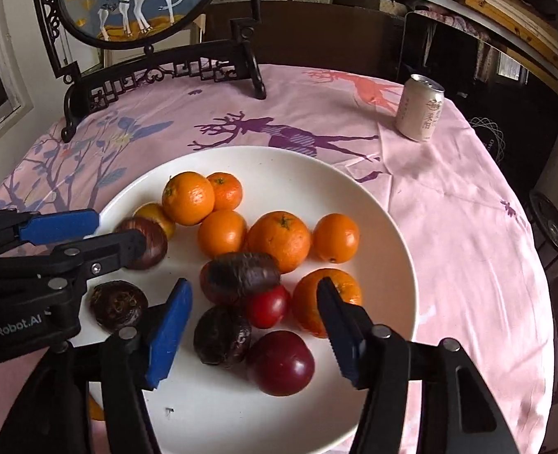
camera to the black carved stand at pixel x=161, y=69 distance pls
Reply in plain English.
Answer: The camera sees the black carved stand at pixel x=161, y=69 at a depth of 35.8 cm.
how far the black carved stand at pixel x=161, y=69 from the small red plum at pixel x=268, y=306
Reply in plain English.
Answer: A string stretched from the black carved stand at pixel x=161, y=69 to the small red plum at pixel x=268, y=306 would measure 44.4 cm.
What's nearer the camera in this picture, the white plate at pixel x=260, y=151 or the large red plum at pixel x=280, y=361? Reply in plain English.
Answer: Measured from the camera, the closer of the white plate at pixel x=260, y=151 and the large red plum at pixel x=280, y=361 is the large red plum.
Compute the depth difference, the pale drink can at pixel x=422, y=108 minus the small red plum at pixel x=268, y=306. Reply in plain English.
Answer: Depth-wise, the pale drink can at pixel x=422, y=108 exceeds the small red plum at pixel x=268, y=306 by 13.5 cm.
